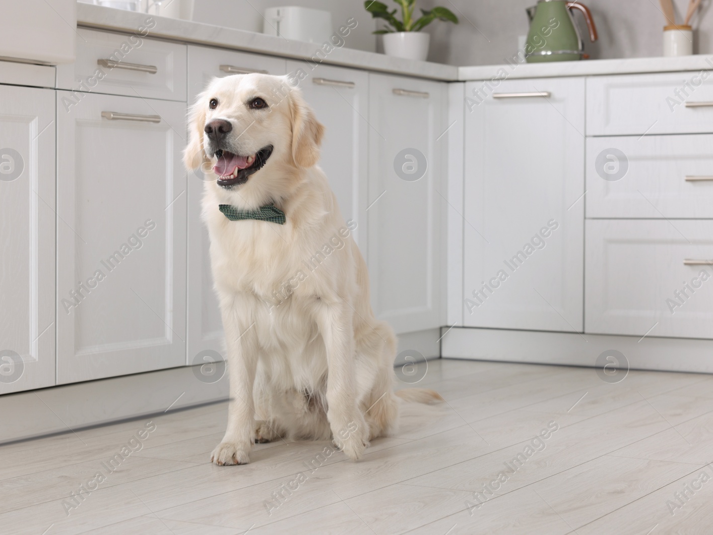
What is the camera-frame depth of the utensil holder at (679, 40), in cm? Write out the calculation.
Opposite edges: (678, 24), (678, 56)
Actual size across the view: about 13.3 cm
Size in pixels = 56 - 24 = 32 px
Focal length: about 840 px
Distance = focal length * actual size / size in pixels = 840 * 13.3 / 32 = 349.1 cm
